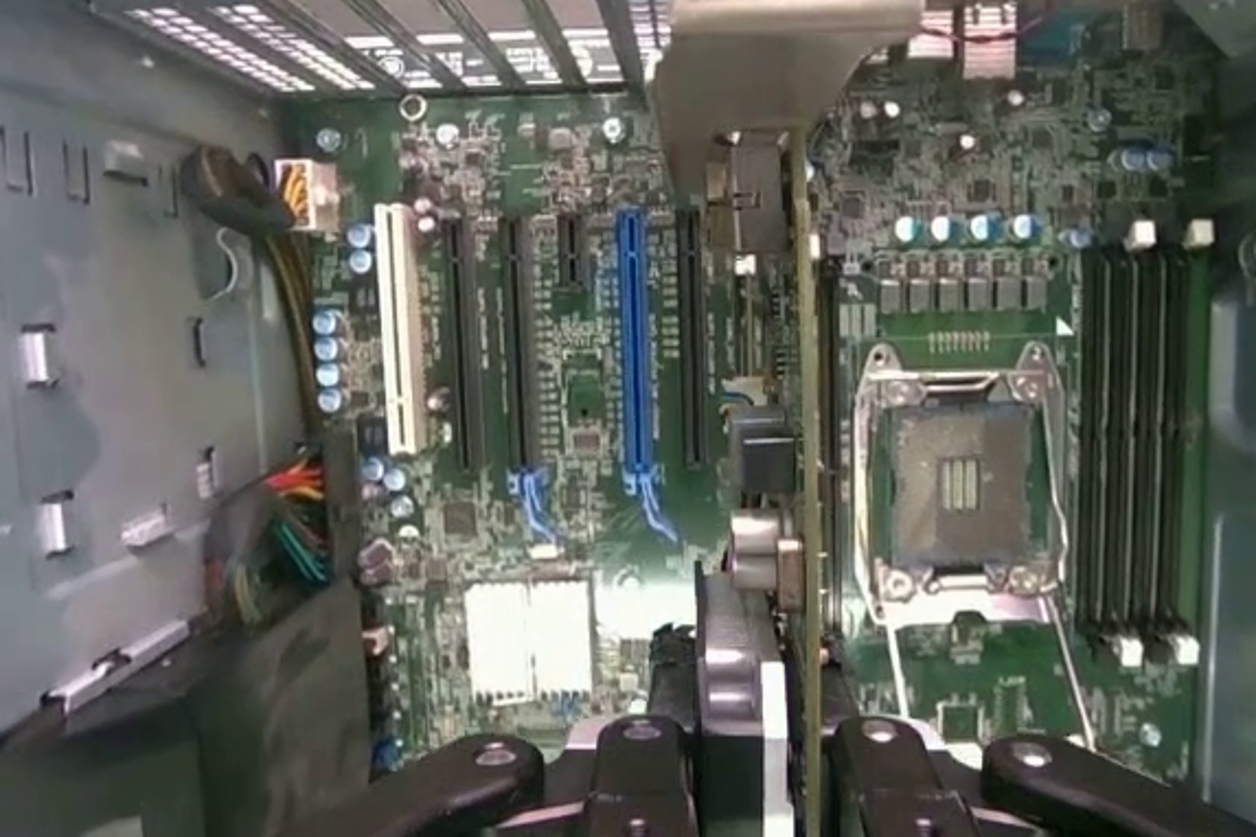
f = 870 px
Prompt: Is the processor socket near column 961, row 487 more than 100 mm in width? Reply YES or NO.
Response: NO

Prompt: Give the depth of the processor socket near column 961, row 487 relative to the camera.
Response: 312 mm

